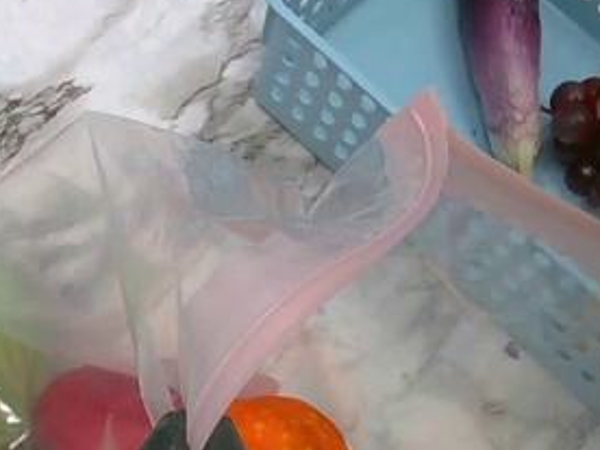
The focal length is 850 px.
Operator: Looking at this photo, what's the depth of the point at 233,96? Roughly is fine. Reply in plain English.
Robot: In this image, the depth of the point at 233,96 is roughly 0.47 m.
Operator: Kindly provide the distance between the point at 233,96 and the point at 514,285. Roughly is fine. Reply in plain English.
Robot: Between the point at 233,96 and the point at 514,285, the distance is 0.18 m.
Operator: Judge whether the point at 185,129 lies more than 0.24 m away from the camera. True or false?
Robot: True.
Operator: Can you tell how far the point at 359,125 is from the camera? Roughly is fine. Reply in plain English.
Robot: Along the camera's viewing axis, the point at 359,125 is 0.40 m out.
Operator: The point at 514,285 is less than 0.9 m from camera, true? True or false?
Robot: True.
